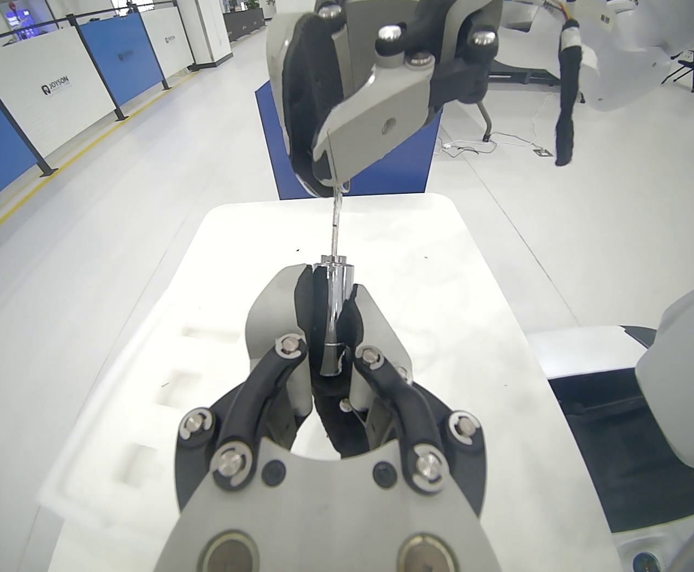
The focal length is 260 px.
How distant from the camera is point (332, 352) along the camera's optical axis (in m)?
0.109

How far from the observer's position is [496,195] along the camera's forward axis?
1.774 meters

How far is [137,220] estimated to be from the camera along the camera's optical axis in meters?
1.647

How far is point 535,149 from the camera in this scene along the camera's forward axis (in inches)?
87.01

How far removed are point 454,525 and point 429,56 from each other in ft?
0.432

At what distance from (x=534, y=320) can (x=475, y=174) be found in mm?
1268

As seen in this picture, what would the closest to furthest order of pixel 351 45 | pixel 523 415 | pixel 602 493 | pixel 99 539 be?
pixel 351 45, pixel 99 539, pixel 523 415, pixel 602 493

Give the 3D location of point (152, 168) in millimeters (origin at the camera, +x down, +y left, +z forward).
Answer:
(-1035, 1698, 2135)

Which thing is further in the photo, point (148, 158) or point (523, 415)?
point (148, 158)

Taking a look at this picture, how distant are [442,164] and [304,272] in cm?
230.5

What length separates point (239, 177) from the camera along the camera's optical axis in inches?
77.34

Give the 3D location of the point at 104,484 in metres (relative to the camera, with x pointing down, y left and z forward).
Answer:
(0.214, 0.261, 0.239)

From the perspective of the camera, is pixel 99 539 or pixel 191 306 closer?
pixel 99 539

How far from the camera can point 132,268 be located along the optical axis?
1.350m

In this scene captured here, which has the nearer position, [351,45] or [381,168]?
[351,45]

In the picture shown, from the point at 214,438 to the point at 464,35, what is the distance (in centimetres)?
15.0

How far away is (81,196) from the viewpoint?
1.904m

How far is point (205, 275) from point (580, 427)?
90.6 centimetres

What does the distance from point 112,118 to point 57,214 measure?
2.282 meters

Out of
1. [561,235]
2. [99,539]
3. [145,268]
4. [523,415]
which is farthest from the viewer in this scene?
[561,235]

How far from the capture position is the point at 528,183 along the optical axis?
6.131 ft

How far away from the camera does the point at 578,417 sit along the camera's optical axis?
0.618m

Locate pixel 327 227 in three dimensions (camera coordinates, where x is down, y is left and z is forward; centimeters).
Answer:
(-12.8, 4.2, 57.6)
